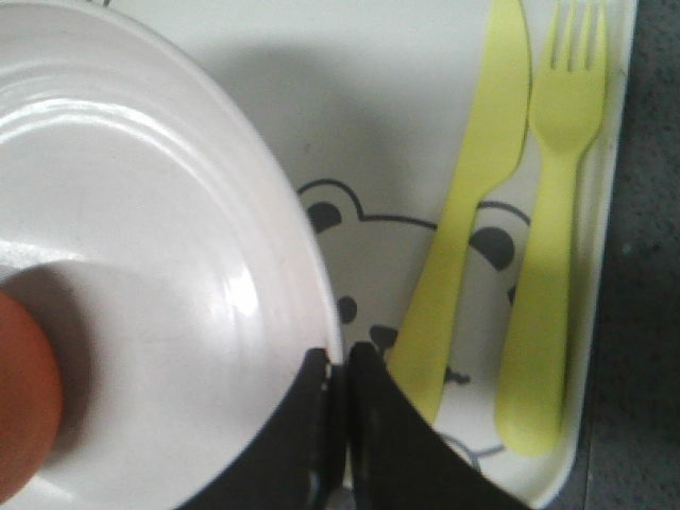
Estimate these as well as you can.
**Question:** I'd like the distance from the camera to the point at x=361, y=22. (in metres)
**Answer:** 0.221 metres

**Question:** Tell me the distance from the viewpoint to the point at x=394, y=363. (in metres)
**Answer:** 0.196 metres

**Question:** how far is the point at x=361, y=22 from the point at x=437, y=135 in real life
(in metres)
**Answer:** 0.060 metres

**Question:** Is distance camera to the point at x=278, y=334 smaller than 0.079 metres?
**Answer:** no

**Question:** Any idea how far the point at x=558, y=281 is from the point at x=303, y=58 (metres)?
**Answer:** 0.137 metres

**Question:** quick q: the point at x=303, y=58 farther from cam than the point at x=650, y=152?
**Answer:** yes

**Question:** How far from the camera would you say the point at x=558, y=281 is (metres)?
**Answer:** 0.181 metres

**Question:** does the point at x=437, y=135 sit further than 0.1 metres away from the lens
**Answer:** yes

